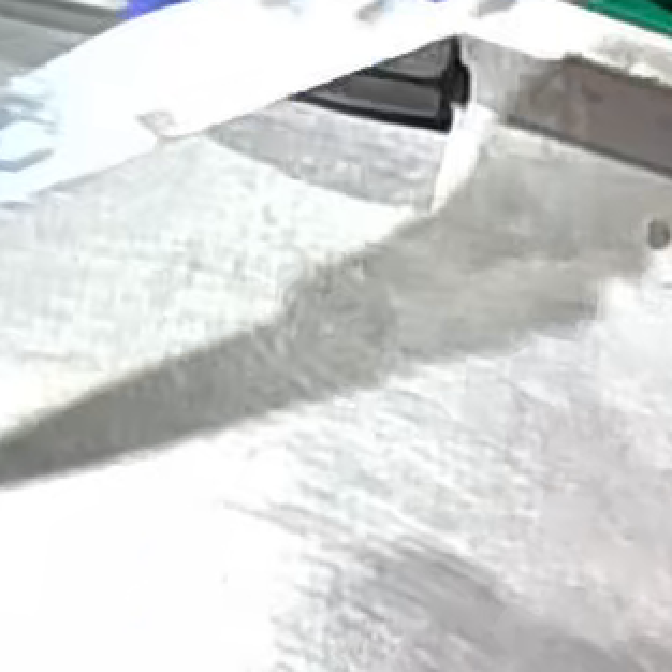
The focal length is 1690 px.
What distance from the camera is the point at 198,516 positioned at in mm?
592

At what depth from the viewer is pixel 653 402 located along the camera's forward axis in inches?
23.85

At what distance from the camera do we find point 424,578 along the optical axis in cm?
57.8

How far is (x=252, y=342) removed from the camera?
0.623 meters

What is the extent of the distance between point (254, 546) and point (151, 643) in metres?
0.046

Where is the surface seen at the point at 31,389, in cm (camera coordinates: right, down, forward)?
(-10.7, 1.8, 60.9)

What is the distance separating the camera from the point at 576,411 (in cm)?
60.6

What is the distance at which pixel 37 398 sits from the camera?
0.608 metres

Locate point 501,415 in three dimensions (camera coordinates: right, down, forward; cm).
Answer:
(5.9, 2.8, 60.7)

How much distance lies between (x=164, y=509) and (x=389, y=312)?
4.28 inches

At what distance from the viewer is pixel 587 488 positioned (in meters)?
0.592

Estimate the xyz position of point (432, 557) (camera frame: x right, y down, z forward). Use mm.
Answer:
(33, 75, 582)

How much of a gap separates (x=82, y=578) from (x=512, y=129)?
0.233 m

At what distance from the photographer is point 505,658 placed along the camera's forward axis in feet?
1.848

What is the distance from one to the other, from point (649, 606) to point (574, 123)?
19.4 cm

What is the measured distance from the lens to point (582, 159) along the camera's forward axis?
0.650 meters
